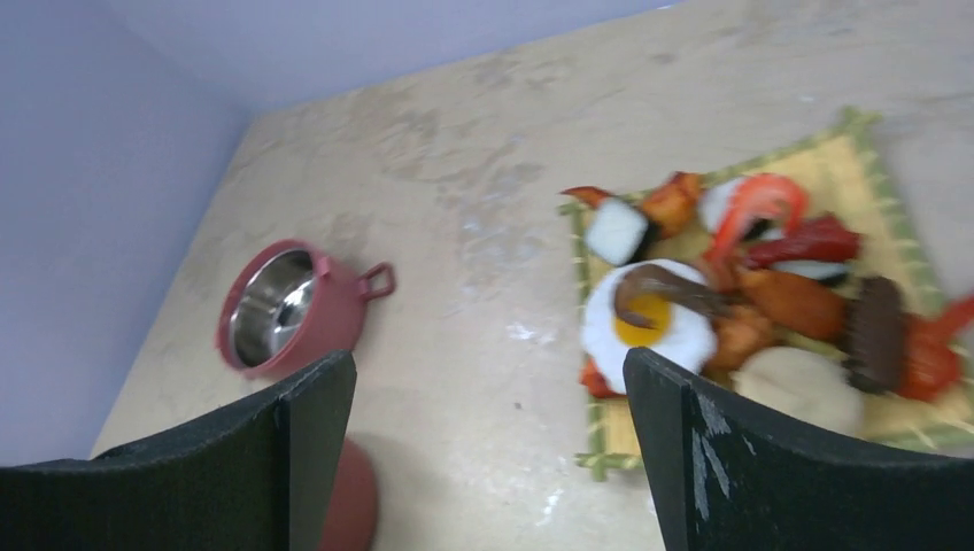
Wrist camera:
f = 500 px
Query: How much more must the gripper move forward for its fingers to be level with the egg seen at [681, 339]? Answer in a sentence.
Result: The fingertips would draw level with the egg seen at [681, 339] after a forward move of 9.8 cm.
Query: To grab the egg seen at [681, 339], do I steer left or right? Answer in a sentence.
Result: To reach the egg seen at [681, 339], the hand has to go right.
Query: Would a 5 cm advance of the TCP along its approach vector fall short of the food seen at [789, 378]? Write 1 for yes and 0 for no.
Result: 1
